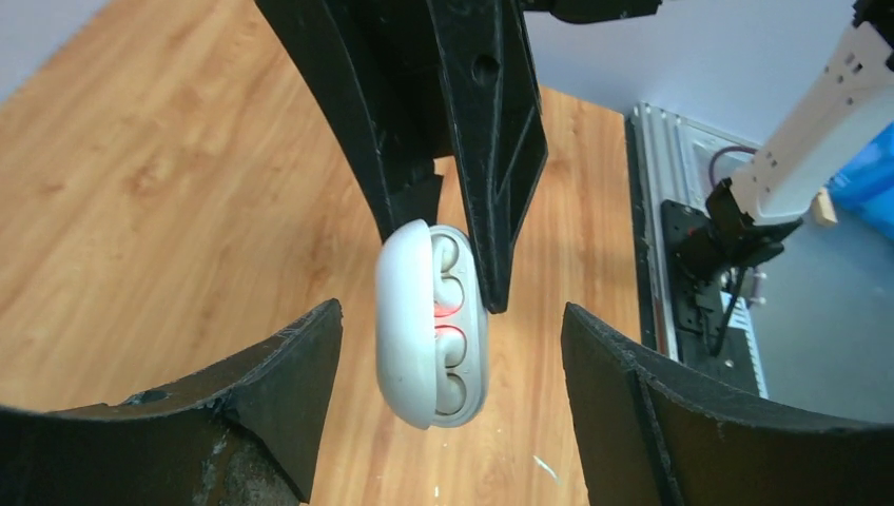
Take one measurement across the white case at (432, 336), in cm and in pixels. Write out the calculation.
Real span: about 6.2 cm
Endpoints: (432, 226), (432, 426)
Apparent span = 426 - 226 = 200 px
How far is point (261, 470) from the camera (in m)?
0.089
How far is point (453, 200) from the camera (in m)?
0.546
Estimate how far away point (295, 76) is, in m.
0.569
